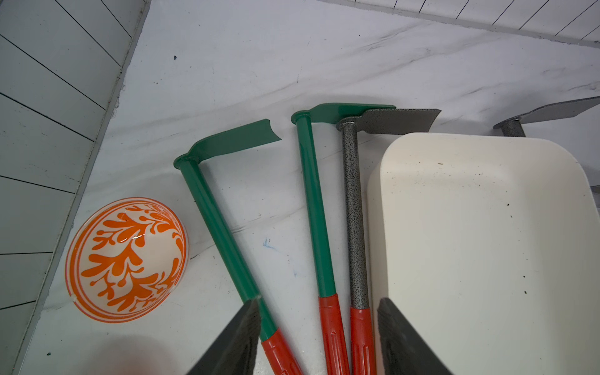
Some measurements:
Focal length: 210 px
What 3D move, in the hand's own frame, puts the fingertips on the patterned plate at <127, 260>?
21.1 centimeters to the left, 9.1 centimeters down, 12.0 centimeters forward.

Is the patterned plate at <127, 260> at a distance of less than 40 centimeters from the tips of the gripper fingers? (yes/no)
Yes.

